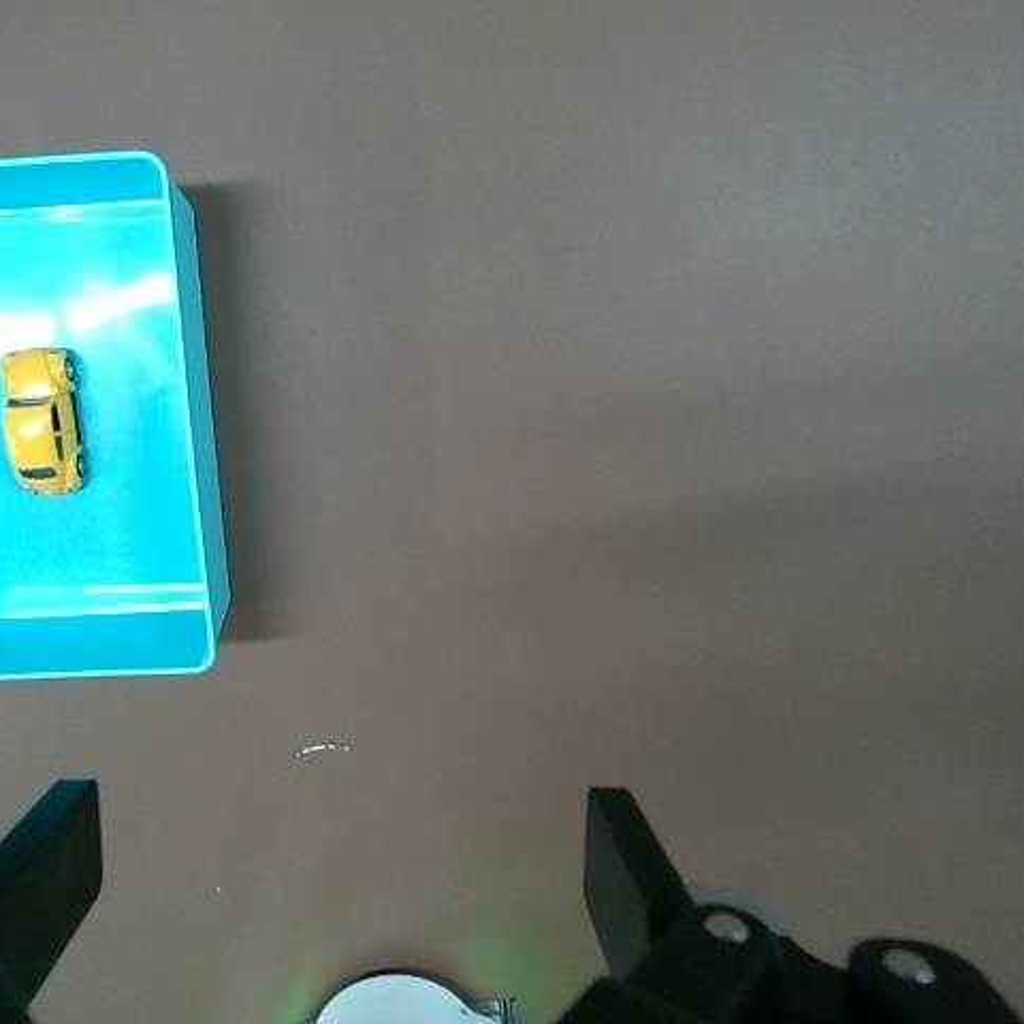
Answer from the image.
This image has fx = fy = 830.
Question: Can you estimate how wide the yellow beetle car seen at 41,425 actually is?
A: 5cm
B: 8cm
C: 3cm
Answer: A: 5cm

Question: how long is the thing, the yellow beetle car seen at 41,425
A: 17cm
B: 48cm
C: 10cm
D: 29cm
Answer: C: 10cm

